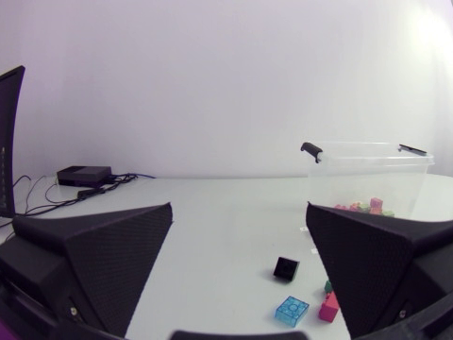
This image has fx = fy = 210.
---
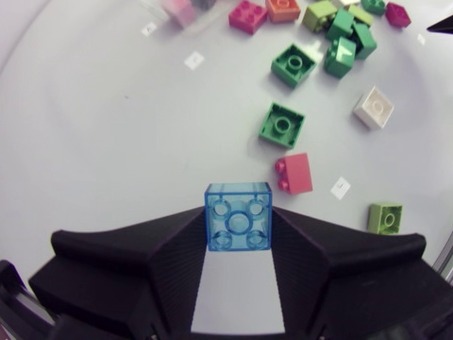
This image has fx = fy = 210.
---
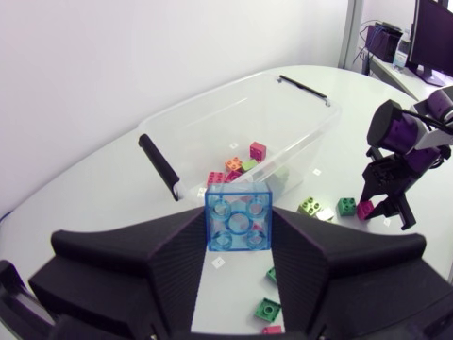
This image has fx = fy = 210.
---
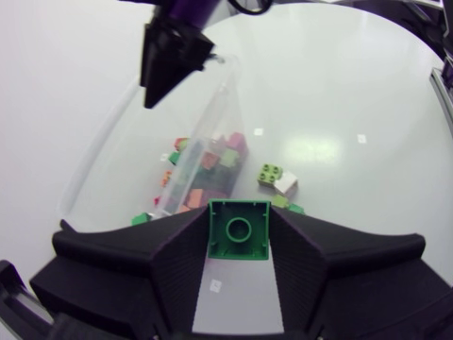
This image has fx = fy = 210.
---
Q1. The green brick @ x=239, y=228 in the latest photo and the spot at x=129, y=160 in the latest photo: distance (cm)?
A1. about 45.4 centimeters

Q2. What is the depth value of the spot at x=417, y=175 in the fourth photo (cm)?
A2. about 25.1 centimeters

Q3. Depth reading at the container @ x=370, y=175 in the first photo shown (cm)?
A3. about 32.0 centimeters

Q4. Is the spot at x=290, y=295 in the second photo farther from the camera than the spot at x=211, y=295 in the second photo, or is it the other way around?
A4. the spot at x=211, y=295 in the second photo

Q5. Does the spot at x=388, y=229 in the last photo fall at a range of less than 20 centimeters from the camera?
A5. no

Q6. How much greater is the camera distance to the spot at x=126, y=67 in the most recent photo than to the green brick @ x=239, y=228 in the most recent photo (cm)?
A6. about 50.3 centimeters

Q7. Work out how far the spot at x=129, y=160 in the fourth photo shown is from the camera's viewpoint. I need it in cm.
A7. about 48.2 centimeters

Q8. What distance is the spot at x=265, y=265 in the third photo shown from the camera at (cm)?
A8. about 32.5 centimeters

